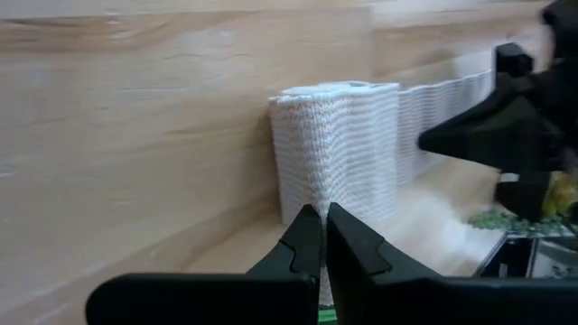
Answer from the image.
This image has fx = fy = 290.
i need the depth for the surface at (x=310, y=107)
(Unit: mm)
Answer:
approximately 126 millimetres
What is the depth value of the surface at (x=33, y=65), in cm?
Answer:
approximately 8.8 centimetres
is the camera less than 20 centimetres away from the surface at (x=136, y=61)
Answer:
yep
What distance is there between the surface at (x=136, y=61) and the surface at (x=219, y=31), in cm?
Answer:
approximately 3.6 centimetres
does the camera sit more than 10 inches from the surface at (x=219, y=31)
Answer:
nope
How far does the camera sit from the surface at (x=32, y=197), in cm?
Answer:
approximately 9.4 centimetres
